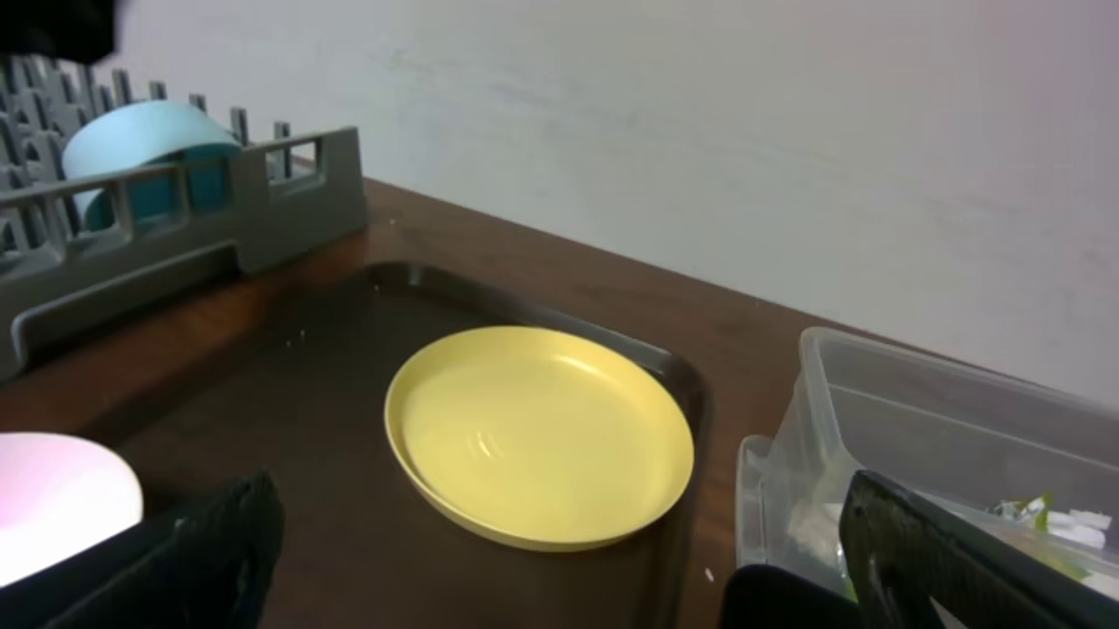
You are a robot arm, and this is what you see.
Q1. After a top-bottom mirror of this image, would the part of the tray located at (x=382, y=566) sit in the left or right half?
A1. Left

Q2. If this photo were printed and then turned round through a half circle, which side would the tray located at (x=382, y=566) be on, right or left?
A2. Right

